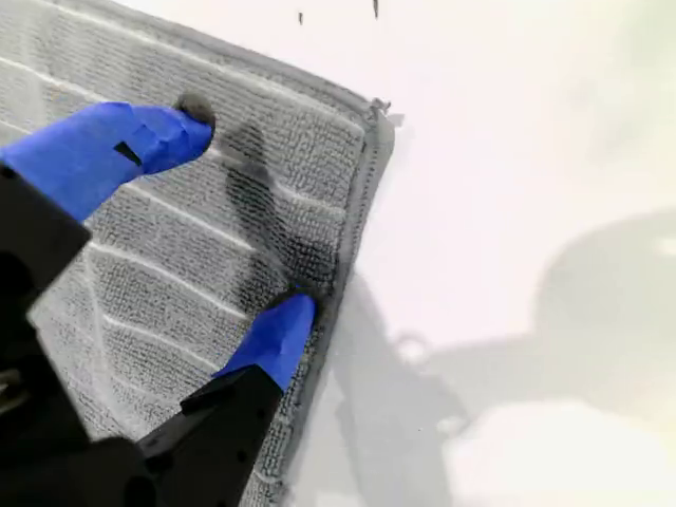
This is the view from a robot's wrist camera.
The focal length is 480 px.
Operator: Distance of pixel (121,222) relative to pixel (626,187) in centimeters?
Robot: about 16.8 centimetres
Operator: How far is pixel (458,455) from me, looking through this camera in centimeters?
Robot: about 13.9 centimetres
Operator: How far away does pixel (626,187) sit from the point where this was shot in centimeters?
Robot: about 11.0 centimetres
